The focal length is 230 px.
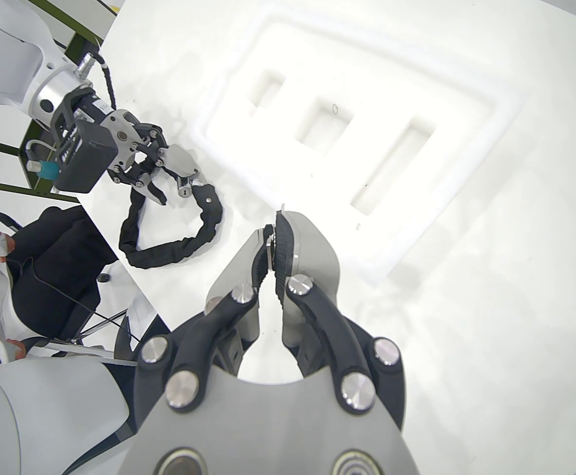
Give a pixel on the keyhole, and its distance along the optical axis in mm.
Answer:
[184, 192], 324 mm

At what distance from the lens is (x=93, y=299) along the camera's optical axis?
67.9cm

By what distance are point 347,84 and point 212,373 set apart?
0.932 ft

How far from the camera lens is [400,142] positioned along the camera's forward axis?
22.7 cm

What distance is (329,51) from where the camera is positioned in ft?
0.828

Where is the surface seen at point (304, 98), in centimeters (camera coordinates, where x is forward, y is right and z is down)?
(25.9, 1.7, -15.8)

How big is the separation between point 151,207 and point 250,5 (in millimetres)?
361

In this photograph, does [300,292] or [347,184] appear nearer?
[300,292]

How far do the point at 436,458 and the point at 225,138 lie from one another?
431 mm

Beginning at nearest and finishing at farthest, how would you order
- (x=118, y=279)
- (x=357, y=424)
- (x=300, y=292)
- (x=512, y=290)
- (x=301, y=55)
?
(x=357, y=424)
(x=300, y=292)
(x=512, y=290)
(x=301, y=55)
(x=118, y=279)

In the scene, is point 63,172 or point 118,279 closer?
point 63,172

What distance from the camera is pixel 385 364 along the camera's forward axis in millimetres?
68

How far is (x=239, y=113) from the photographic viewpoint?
0.937ft

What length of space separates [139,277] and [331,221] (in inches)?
13.95

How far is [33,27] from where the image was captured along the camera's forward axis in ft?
0.636

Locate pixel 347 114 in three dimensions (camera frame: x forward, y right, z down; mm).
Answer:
(246, 62, -132)

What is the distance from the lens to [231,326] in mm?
77

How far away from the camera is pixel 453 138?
210 millimetres
